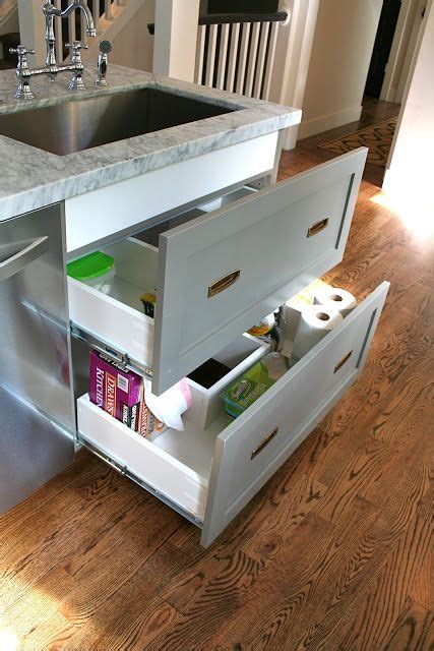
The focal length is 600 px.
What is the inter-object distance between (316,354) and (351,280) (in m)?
1.26

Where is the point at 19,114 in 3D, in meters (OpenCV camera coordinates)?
(-0.47, -0.51, 1.43)

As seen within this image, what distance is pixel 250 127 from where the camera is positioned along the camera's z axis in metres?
1.51

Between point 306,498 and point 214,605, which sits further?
point 306,498

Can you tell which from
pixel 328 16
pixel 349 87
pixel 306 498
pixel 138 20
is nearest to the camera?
pixel 306 498

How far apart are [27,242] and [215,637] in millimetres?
850

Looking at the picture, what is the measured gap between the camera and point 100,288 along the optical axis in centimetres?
151

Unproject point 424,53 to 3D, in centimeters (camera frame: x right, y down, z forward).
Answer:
(115, -151, 332)

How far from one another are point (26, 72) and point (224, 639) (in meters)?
1.35

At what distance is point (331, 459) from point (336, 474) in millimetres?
57

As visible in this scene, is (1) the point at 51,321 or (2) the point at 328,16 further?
(2) the point at 328,16

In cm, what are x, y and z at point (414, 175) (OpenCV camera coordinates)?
(120, -91, 362)

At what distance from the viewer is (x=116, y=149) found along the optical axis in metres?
1.25

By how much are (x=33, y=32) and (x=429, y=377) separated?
2.42 m

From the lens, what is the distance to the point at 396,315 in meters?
2.39

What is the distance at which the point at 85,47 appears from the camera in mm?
1611

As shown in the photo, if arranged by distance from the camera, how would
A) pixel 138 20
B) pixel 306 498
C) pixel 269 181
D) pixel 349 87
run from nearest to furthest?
pixel 306 498, pixel 269 181, pixel 138 20, pixel 349 87

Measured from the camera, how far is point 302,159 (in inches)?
159

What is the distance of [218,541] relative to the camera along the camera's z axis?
1377 millimetres

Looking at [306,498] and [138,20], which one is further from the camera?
[138,20]

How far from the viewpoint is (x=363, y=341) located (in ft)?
5.90

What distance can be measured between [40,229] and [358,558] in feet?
3.31

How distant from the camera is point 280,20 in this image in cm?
358
